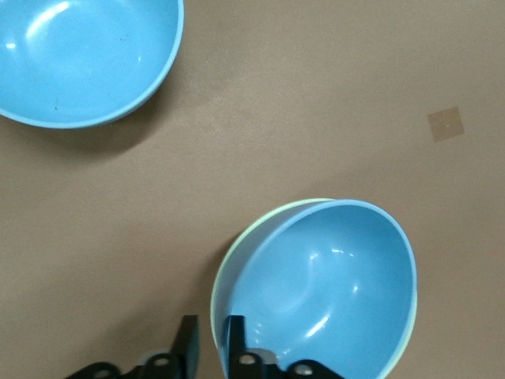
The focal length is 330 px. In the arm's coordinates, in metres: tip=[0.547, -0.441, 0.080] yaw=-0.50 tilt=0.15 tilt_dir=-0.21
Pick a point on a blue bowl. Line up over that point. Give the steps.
Blue bowl: at (61, 63)
Spot straight below the gripper: (210, 316)
Error right in the picture ≈ -0.093 m
Error up in the picture ≈ 0.159 m
Picture right, in the arm's axes = (cos(yaw), sin(yaw)) = (cos(-0.50), sin(-0.50)) = (0.878, -0.479)
Picture up, in the arm's axes = (-sin(yaw), cos(yaw)) = (0.479, 0.878)
Move = error right × picture right + error up × picture up = -0.093 × (0.878, -0.479) + 0.159 × (0.479, 0.878) = (-0.005, 0.184) m
New position = tip + move = (0.547, -0.441) + (-0.005, 0.184) = (0.542, -0.257) m
Length of the move = √((-0.005)² + 0.184²) = 0.184 m
Lined up before the move (within 0.02 m)? 0.184 ≥ 0.02, so no
